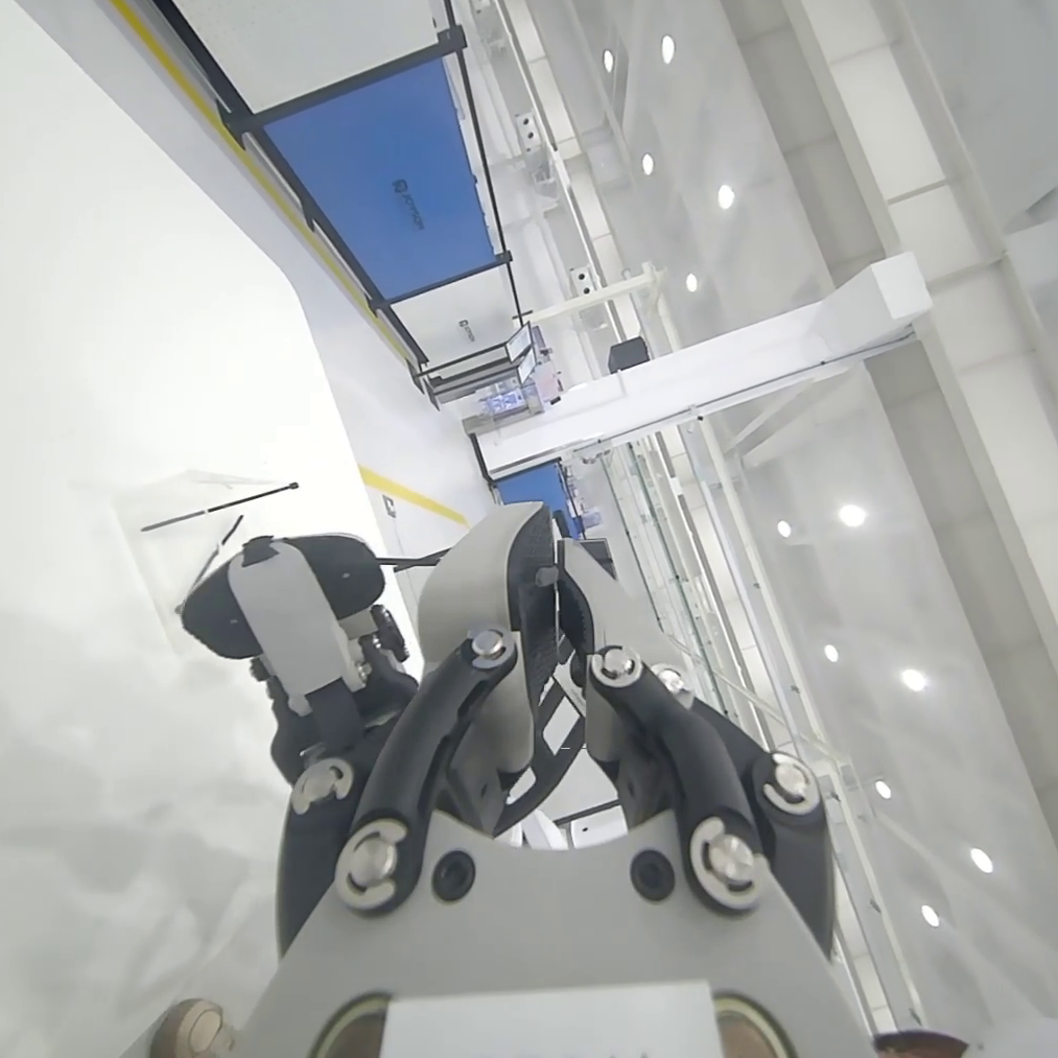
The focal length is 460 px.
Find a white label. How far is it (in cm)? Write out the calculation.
Pixel: (632, 1020)
Edges: (386, 1021), (714, 1021)
Span in the image = 714 - 386 = 328 px
Actual span ≈ 3.3 cm
Depth = focal length * actual span / span in the image = 460 * 3.3 / 328 = 4.6 cm
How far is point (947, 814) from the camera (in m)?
3.41
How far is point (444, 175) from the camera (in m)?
1.95
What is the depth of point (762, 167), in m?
3.39
